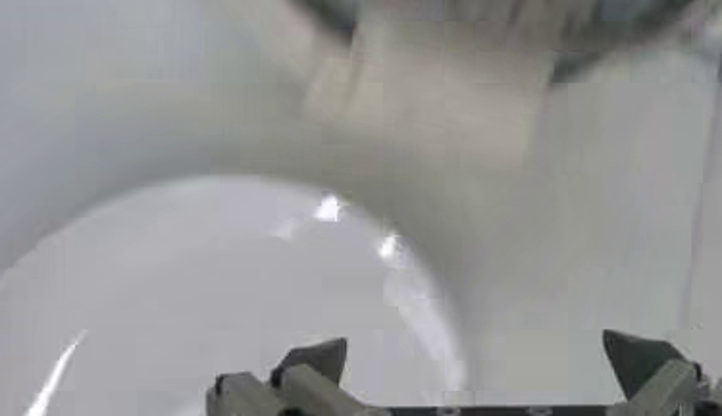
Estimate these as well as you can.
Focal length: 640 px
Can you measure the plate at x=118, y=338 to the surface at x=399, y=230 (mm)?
190 mm
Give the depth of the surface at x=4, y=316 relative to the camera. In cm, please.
About 38.2 cm.
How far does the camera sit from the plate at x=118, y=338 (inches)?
Around 15.8 in.
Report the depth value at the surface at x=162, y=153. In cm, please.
I'd estimate 41.2 cm.
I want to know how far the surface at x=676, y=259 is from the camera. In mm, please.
About 527 mm.
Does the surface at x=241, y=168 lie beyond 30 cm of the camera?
yes
